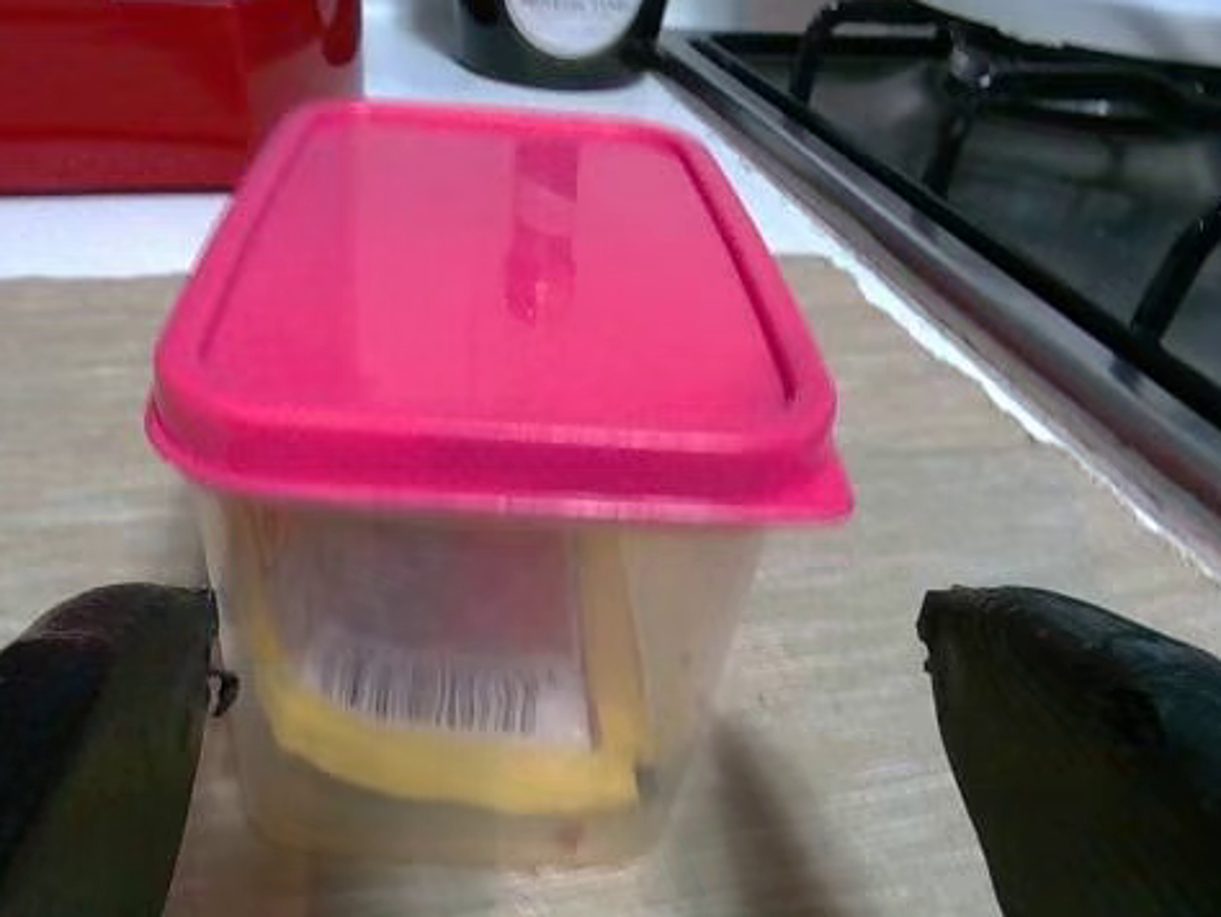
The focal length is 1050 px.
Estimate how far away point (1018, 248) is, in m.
0.26
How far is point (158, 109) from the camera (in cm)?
27.5
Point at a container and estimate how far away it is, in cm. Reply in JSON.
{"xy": [495, 475], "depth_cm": 8.6}
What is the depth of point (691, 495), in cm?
8.7
